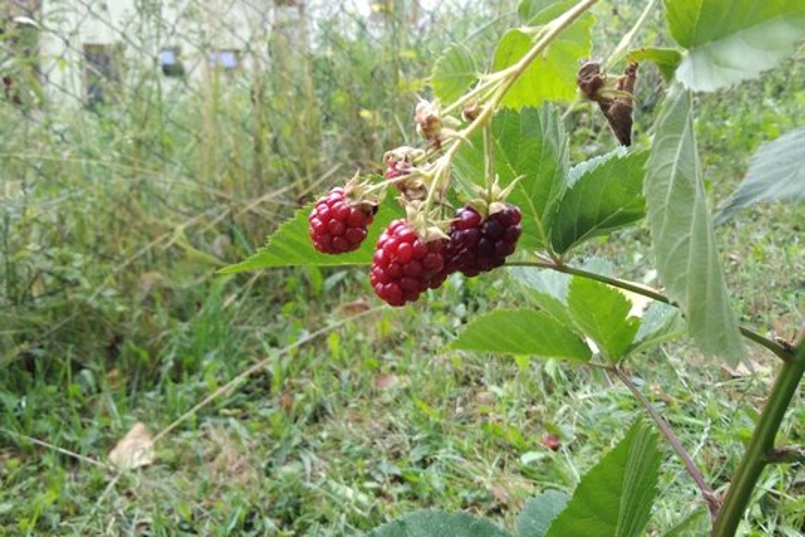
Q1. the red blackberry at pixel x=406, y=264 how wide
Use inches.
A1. 0.8

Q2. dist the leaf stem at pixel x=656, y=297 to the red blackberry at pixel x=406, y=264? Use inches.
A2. 2.9

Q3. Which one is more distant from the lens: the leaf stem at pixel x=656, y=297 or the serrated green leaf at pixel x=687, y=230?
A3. leaf stem

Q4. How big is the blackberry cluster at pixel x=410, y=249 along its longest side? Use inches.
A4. 2.1

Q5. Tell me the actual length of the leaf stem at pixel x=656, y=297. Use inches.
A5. 3.2

